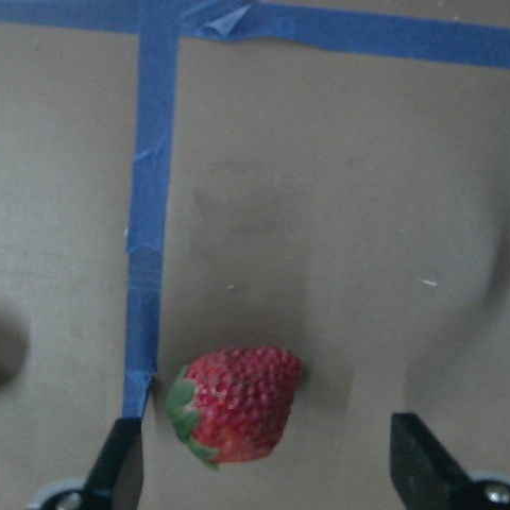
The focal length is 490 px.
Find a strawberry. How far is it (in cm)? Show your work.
Pixel: (231, 398)
Edges: (171, 418), (292, 392)
Apparent size = sqrt((292 - 171)**2 + (418 - 392)**2) = 124 px
Actual size ~ 3.5 cm
Distance from the camera = focal length * actual size / apparent size = 490 * 3.5 / 124 = 13.8 cm
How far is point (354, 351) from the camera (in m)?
0.155
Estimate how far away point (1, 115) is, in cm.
13.3
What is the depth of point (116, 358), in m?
0.153
